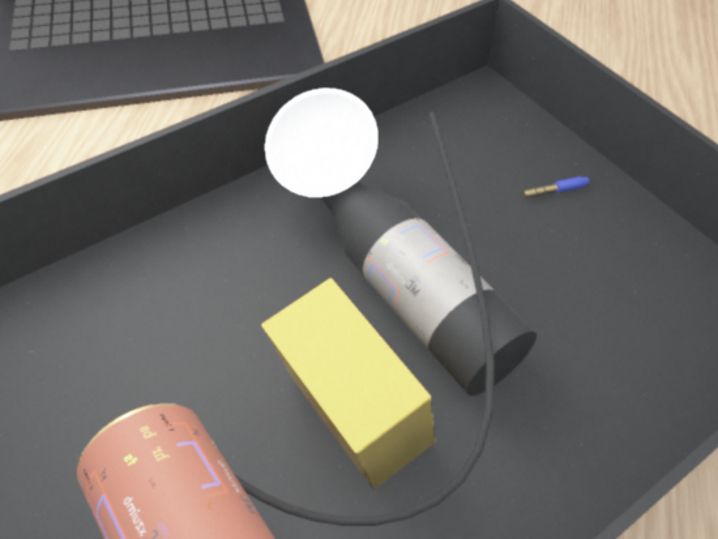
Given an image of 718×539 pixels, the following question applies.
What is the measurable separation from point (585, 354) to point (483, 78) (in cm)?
31.5

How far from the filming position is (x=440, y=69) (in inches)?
24.62

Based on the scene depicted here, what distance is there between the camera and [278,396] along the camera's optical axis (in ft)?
1.45

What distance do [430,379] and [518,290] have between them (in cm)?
10.5

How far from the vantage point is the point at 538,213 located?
21.35 inches

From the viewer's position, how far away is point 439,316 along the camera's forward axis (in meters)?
0.42

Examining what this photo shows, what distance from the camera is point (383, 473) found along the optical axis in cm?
38.9

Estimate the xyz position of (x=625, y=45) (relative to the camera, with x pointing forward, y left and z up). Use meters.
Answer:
(0.691, -0.283, 0.237)

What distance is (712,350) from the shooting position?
0.46 m

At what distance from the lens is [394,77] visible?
23.45 inches

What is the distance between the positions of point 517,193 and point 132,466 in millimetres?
377

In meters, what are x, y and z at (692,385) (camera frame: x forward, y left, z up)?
(0.445, -0.233, -0.081)

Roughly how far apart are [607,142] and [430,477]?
1.120ft

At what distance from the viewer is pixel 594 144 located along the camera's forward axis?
0.59 metres
